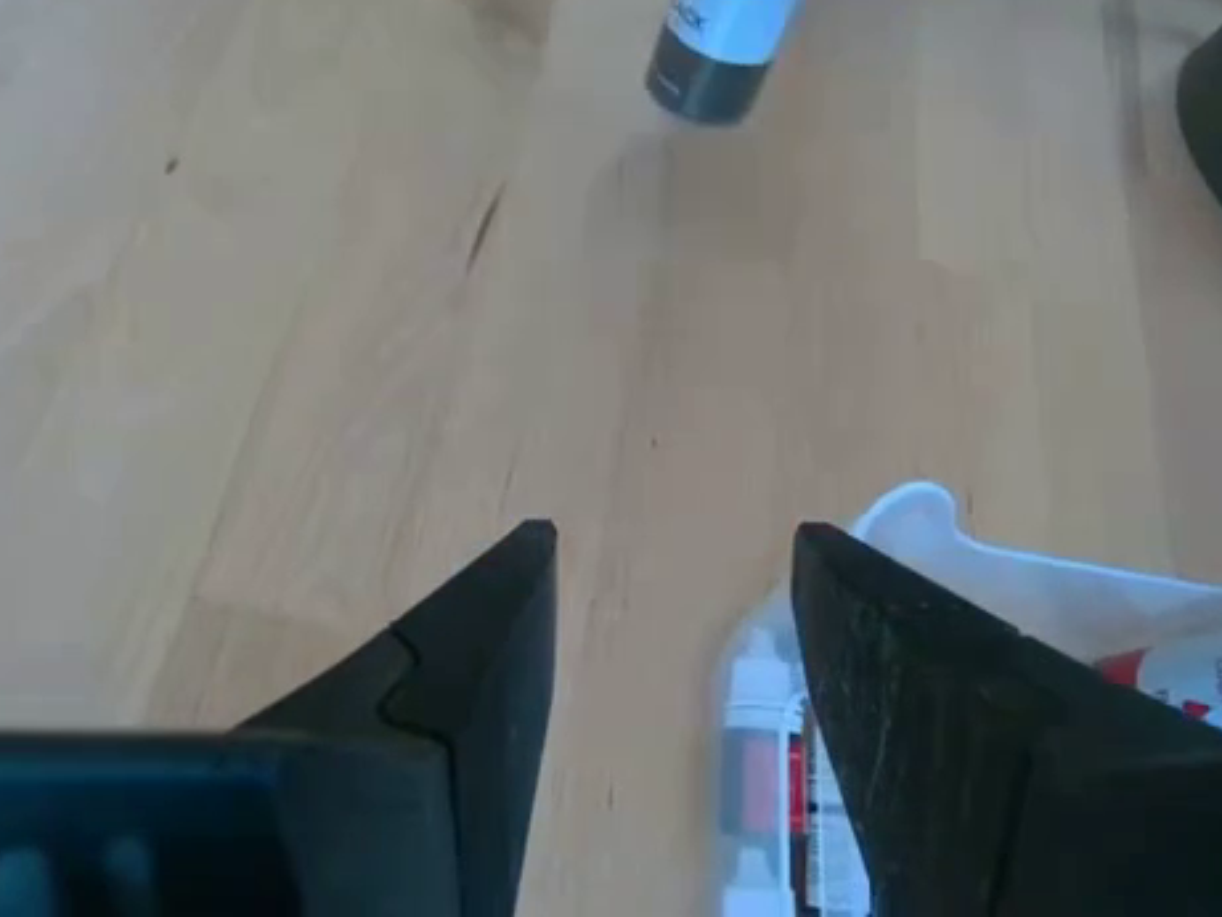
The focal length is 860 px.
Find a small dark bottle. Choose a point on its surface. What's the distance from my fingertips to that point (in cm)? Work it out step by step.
Where the fingertips would meet: pixel (675, 589), depth ≈ 10.9 cm
Small dark bottle: pixel (732, 6), depth ≈ 25.9 cm
Ahead = object depth - fingertip depth = 25.9 - 10.9 = 15.0 cm
Right of the fingertips ≈ 3.2 cm
Down from the fingertips ≈ -15.1 cm
Straight-line distance = √(ahead² + right² + down²) = √(15.0² + 3.2² + (-15.1)²) = 21.5 cm
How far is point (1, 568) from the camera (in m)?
0.189
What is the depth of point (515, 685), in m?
0.081
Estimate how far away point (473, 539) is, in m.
0.219
